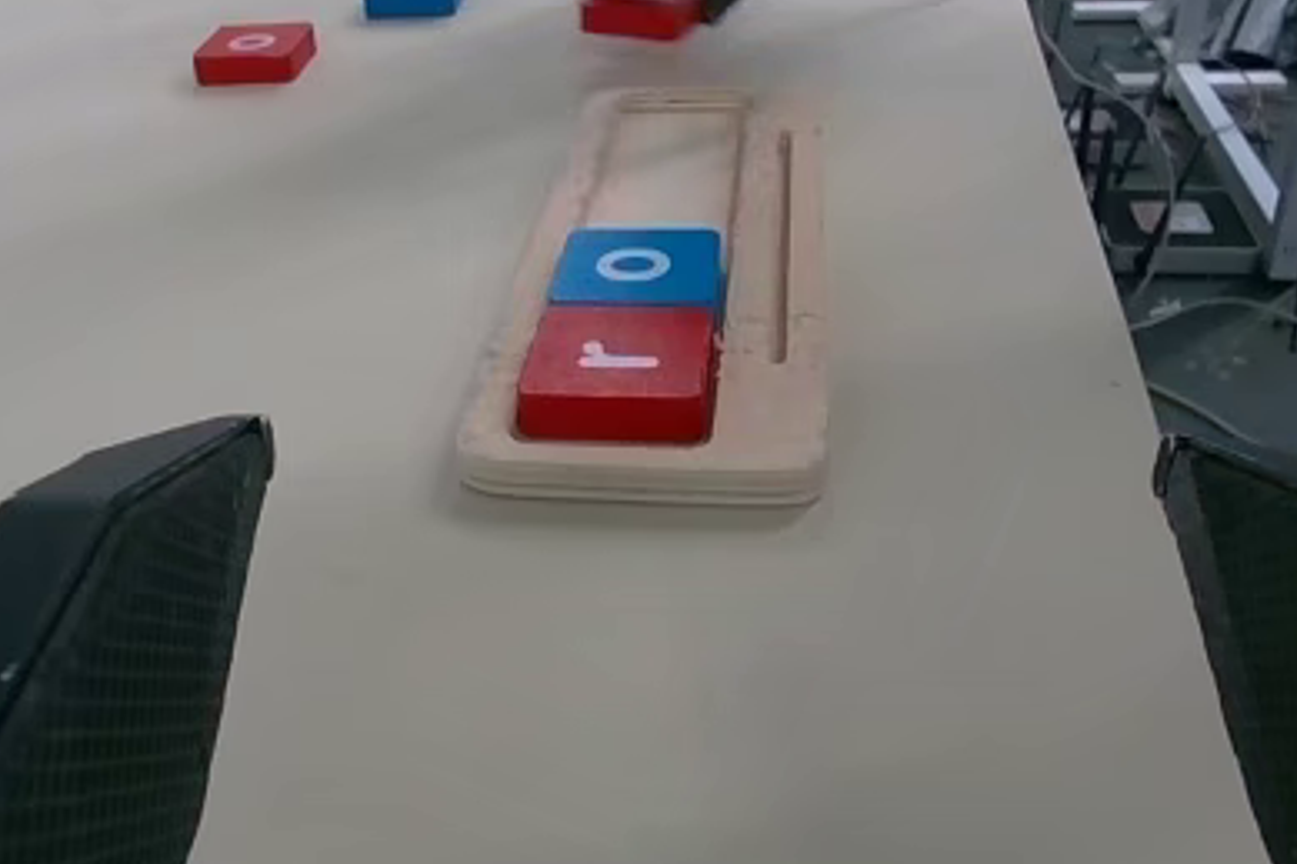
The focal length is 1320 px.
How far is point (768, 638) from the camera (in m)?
0.182
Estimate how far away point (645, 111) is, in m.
0.332
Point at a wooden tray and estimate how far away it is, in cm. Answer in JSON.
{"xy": [728, 161], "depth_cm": 30.2}
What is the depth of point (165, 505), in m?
0.080
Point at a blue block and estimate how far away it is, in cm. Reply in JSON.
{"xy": [608, 265], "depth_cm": 25.0}
